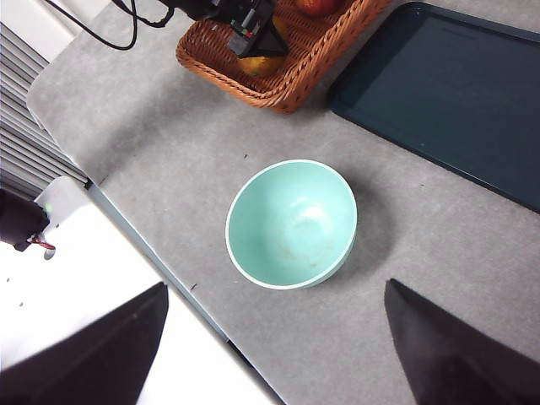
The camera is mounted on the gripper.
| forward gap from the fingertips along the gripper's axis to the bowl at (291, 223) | 24 centimetres |
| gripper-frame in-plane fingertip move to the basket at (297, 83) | 2 centimetres to the right, then 4 centimetres up |
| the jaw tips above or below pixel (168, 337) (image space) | Above |
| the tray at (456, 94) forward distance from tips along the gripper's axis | 28 centimetres |
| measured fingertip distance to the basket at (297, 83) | 30 centimetres |
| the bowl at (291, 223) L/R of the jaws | Right |
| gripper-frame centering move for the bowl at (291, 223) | 1 centimetre to the right, then 9 centimetres down |
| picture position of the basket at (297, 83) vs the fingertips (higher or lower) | Higher |
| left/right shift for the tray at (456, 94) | 18 centimetres to the right |
